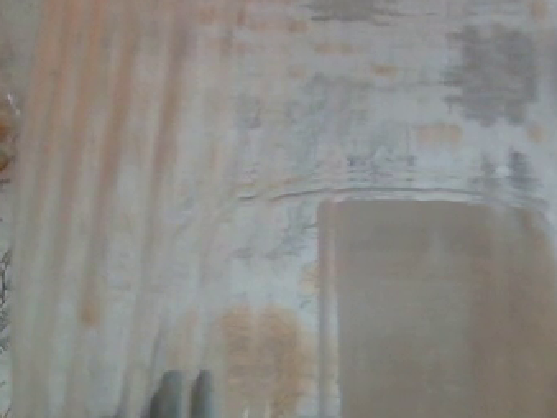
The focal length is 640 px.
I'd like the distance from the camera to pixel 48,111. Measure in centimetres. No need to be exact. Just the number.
29
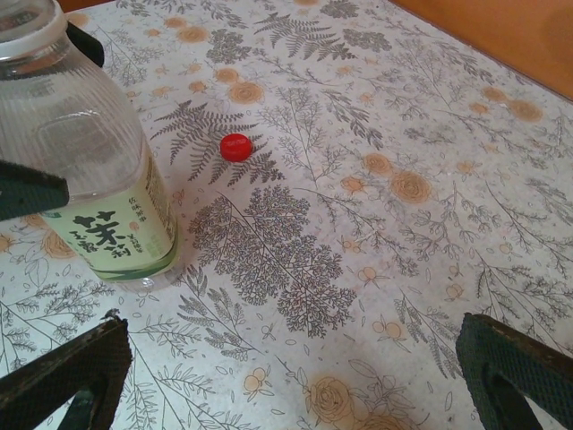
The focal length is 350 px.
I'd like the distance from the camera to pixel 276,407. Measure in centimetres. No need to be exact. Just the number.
22
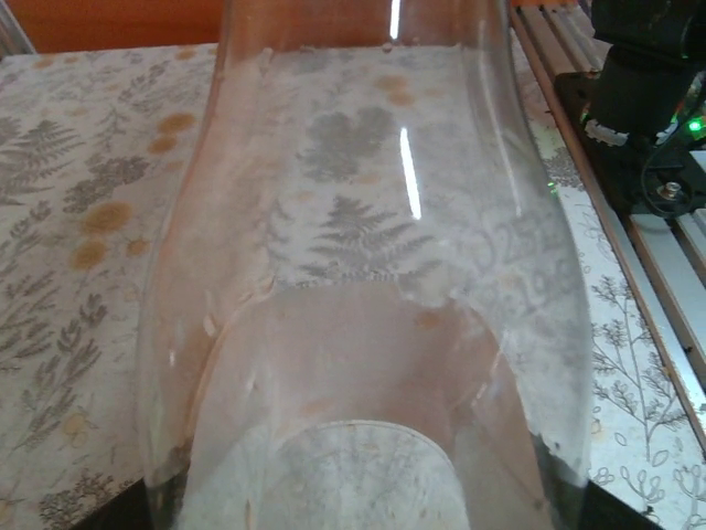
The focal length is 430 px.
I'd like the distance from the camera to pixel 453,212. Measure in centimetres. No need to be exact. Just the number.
30
